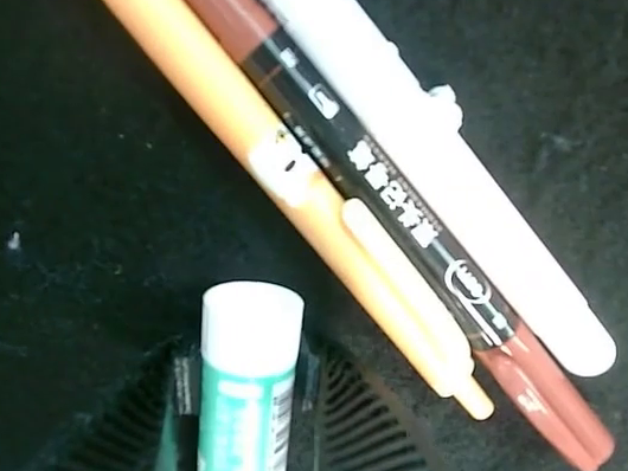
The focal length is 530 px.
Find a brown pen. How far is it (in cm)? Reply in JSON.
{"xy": [389, 194], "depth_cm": 10.5}
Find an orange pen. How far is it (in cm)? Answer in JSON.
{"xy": [192, 95], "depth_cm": 10.0}
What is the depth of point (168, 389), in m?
0.11
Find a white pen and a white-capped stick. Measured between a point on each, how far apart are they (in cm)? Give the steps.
White pen: pixel (471, 207), depth ≈ 10.5 cm
White-capped stick: pixel (244, 443), depth ≈ 11.4 cm
Gap across the image ≈ 6.6 cm
Depth gap = 11.4 − 10.5 = 0.9 cm
Total distance = √(gap across the image² + depth gap²) = √(6.6² + 0.9²) = 6.7 cm
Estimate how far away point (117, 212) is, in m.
0.12
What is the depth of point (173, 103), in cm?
11.4
